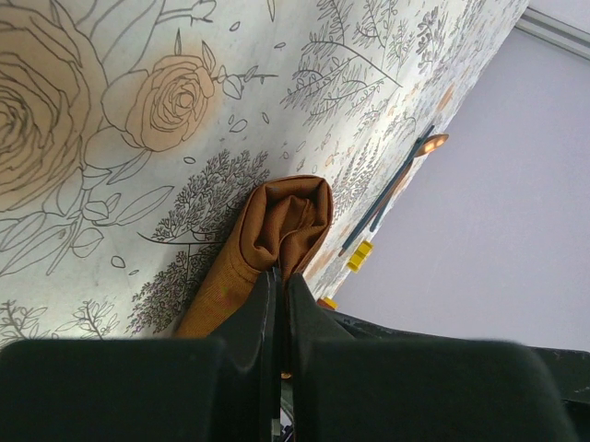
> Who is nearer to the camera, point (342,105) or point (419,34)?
point (342,105)
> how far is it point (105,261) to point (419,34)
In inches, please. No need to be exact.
9
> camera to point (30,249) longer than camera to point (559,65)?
Nope
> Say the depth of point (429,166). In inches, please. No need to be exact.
30
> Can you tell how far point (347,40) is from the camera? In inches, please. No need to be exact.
6
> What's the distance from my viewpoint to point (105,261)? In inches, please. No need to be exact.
4
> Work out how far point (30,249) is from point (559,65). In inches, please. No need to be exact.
33
